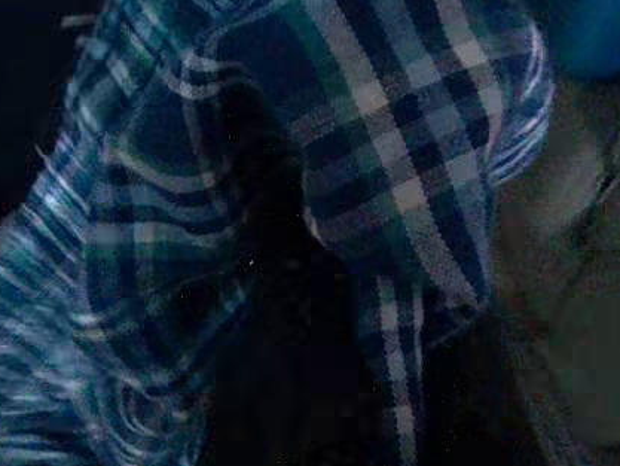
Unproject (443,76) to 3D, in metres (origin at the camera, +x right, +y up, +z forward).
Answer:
(0.013, 0.015, 0.059)

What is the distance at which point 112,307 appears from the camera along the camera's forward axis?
85 mm

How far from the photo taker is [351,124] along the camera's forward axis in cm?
5.9

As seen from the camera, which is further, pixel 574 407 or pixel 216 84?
pixel 574 407

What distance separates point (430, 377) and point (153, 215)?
1.54 inches

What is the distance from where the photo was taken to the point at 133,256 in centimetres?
8.0

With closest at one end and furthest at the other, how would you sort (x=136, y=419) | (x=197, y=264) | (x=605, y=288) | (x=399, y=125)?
(x=399, y=125) → (x=197, y=264) → (x=136, y=419) → (x=605, y=288)

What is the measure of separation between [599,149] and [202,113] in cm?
52.3

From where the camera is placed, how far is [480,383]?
5.9 cm

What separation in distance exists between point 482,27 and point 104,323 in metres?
0.063

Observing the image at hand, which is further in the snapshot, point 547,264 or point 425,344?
point 547,264

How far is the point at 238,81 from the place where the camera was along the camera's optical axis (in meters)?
0.063

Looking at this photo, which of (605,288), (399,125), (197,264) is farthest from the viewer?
(605,288)

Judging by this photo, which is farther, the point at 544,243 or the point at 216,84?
the point at 544,243

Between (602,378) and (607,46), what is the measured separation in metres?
0.311

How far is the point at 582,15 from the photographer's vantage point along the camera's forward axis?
0.509 m

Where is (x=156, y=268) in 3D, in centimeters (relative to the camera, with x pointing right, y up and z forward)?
(-2.1, -0.5, 8.1)

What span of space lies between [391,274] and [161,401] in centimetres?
5.1

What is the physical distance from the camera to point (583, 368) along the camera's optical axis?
620 mm

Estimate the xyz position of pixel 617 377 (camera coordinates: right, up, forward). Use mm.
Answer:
(285, -133, 559)

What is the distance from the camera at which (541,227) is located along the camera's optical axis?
610 mm

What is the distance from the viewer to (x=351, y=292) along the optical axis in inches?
2.45
